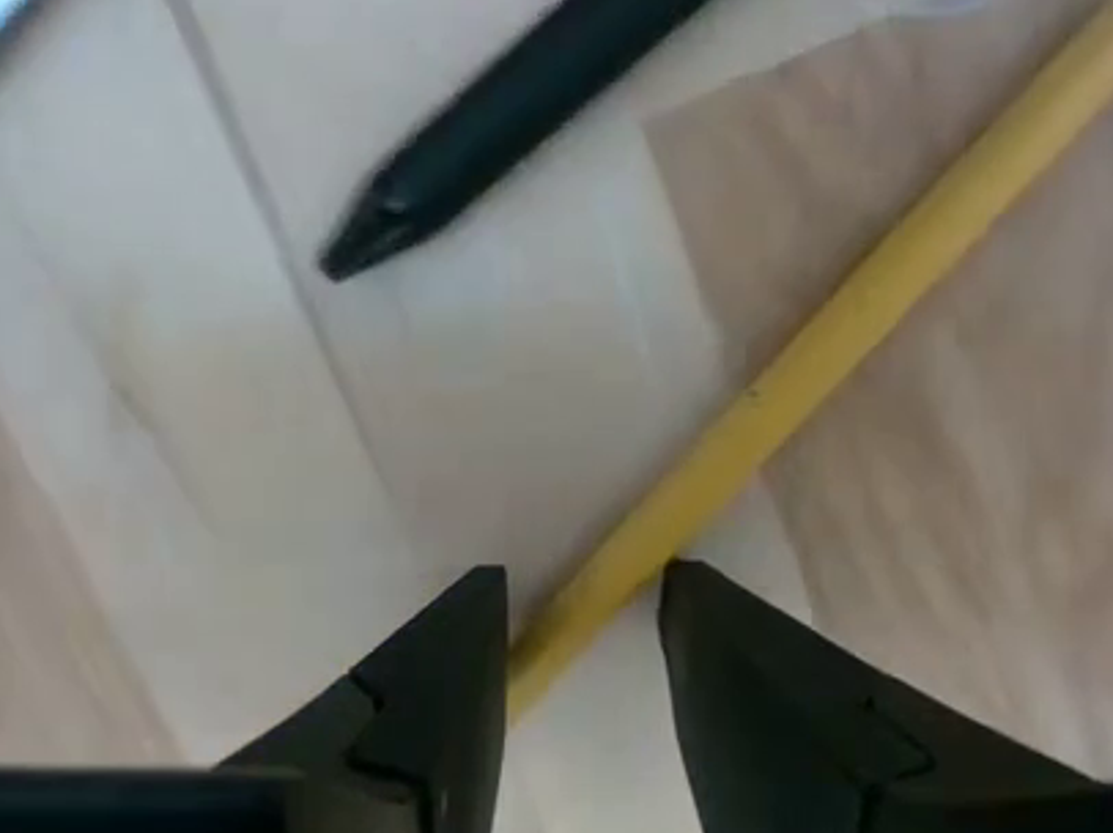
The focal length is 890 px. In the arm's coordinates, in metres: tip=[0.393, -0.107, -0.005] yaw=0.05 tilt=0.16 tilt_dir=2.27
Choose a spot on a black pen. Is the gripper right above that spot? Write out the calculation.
Black pen: at (533, 89)
Where the gripper would land: (593, 607)
Gap right in the image ≈ -0.007 m
Gap up in the image ≈ 0.059 m
Image right, in the arm's axes = (cos(yaw), sin(yaw)) = (cos(0.05), sin(0.05)) = (0.999, 0.050)
Image up, in the arm's axes = (-sin(yaw), cos(yaw)) = (-0.050, 0.999)
Move = gap right × image right + gap up × image up = -0.007 × (0.999, 0.050) + 0.059 × (-0.050, 0.999) = (-0.010, 0.059) m
New position = tip + move = (0.393, -0.107) + (-0.010, 0.059) = (0.383, -0.048) m
Distance to move = √((-0.010)² + 0.059²) = 0.060 m
Lined up (within 0.02 m)? 0.060 ≥ 0.02, so no
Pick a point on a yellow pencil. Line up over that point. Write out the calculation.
Yellow pencil: at (916, 253)
Where the gripper would land: (593, 607)
Gap right in the image ≈ 0.034 m
Gap up in the image ≈ 0.042 m
Image right, in the arm's axes = (cos(yaw), sin(yaw)) = (cos(0.05), sin(0.05)) = (0.999, 0.050)
Image up, in the arm's axes = (-sin(yaw), cos(yaw)) = (-0.050, 0.999)
Move = gap right × image right + gap up × image up = 0.034 × (0.999, 0.050) + 0.042 × (-0.050, 0.999) = (0.032, 0.044) m
New position = tip + move = (0.393, -0.107) + (0.032, 0.044) = (0.425, -0.063) m
Distance to move = √(0.032² + 0.044²) = 0.054 m
Lined up already (within 0.02 m)? 0.054 ≥ 0.02, so no
